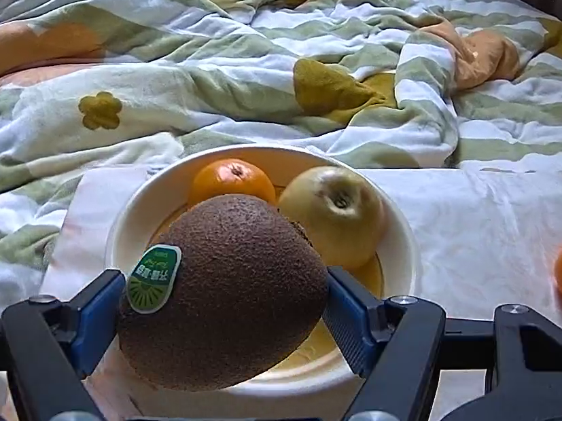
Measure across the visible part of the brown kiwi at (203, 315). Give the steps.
True span ≈ 5.8 cm
Edges: (142, 377), (294, 225)
Apparent span = sqrt((294 - 142)^2 + (377 - 225)^2) = 215 px
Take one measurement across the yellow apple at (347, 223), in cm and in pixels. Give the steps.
True span ≈ 6.8 cm
Edges: (303, 172), (374, 254)
Apparent span = sqrt((374 - 303)^2 + (254 - 172)^2) = 108 px
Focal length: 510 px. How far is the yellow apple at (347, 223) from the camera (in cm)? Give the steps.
Distance from the camera = focal length * true span / apparent span = 510 * 6.8 / 108 = 32.1 cm
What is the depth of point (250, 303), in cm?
11.7
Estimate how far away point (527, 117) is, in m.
0.79
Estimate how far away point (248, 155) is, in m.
0.38
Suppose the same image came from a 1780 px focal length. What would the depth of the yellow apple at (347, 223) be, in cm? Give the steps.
Distance from the camera = focal length * true span / apparent span = 1780 * 6.8 / 108 = 112.1 cm
